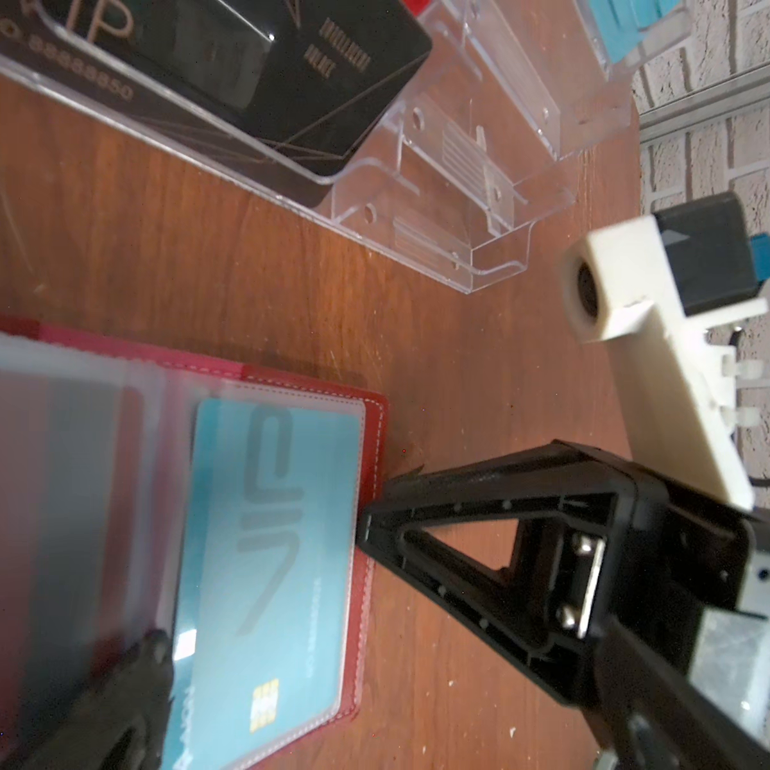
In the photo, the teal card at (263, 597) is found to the left of the gripper.
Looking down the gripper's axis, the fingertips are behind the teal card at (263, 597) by two centimetres.
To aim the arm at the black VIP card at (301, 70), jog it two centimetres left and eleven centimetres up.
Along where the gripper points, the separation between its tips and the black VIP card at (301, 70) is six centimetres.
